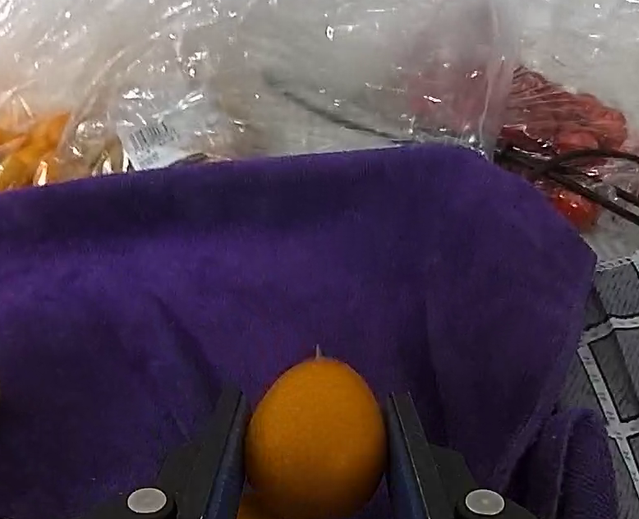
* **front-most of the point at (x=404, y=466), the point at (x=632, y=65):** The point at (x=404, y=466).
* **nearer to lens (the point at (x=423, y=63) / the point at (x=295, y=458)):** The point at (x=295, y=458).
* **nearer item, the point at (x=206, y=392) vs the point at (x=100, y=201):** The point at (x=206, y=392).
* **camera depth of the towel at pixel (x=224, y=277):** 0.200 m.
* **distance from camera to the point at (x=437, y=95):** 0.204 m.
